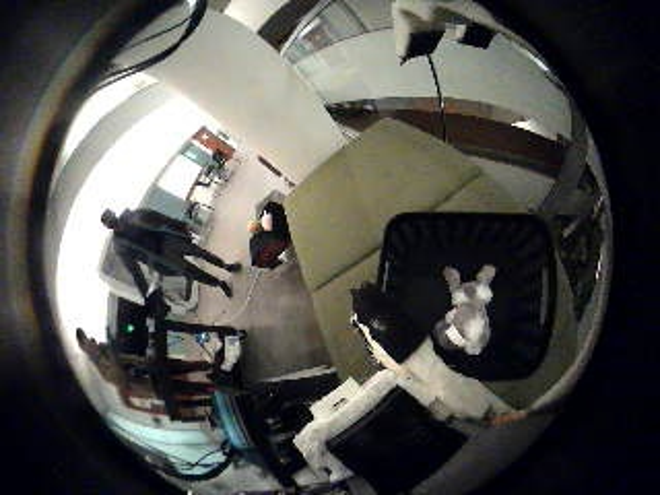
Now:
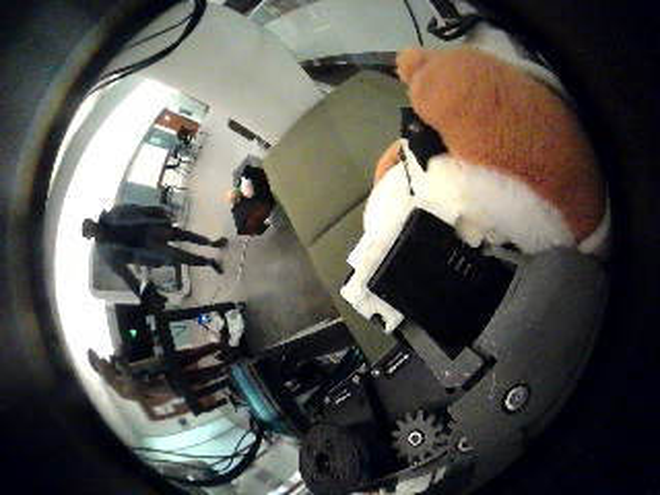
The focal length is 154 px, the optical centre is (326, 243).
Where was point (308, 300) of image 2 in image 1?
[307, 342]
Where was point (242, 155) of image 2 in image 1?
[269, 189]
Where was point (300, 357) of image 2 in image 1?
[288, 398]
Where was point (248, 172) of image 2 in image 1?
[271, 206]
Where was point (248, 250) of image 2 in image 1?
[259, 281]
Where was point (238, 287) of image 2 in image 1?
[242, 315]
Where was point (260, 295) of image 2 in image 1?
[262, 328]
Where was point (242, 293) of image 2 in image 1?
[245, 322]
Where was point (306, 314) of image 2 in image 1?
[303, 355]
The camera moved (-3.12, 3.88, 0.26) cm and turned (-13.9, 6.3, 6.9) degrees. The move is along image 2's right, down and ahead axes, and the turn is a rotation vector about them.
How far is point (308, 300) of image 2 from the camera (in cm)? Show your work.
Same point in image 1: (307, 342)
Lens distortion: too large to triangulate
Depth ≈ 103.9 cm
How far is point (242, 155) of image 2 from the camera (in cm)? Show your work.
Same point in image 1: (269, 189)
Lens distortion: too large to triangulate
Depth ≈ 182.4 cm
